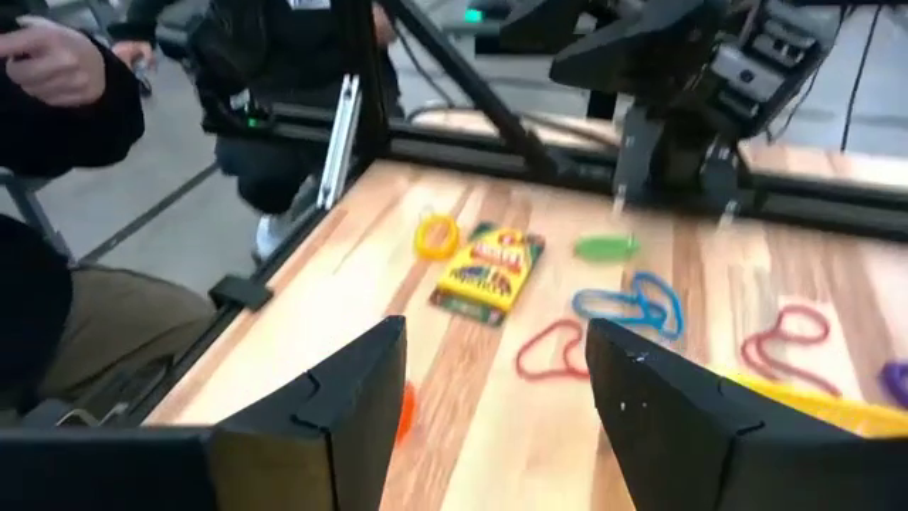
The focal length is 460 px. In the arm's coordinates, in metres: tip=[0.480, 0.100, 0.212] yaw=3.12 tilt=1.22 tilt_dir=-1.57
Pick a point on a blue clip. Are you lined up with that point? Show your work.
Blue clip: pixel (650, 318)
Going straight down, the gripper lands: below the image
Error right in the image: about 0.145 m
Error up in the image: about 0.190 m
Image right, in the arm's axes = (cos(yaw), sin(yaw)) = (cos(3.12), sin(3.12)) = (-1.000, 0.022)
Image up, in the arm's axes = (-sin(yaw), cos(yaw)) = (-0.022, -1.000)
Move = error right * image right + error up * image up = 0.145 * (-1.000, 0.022) + 0.190 * (-0.022, -1.000) = (-0.149, -0.187) m
Target = tip + move = (0.480, 0.100) + (-0.149, -0.187) = (0.331, -0.087) m
Distance to move = sqrt((-0.149)^2 + (-0.187)^2) = 0.239 m
Lined up (within 0.02 m)? 0.239 >= 0.02, so no
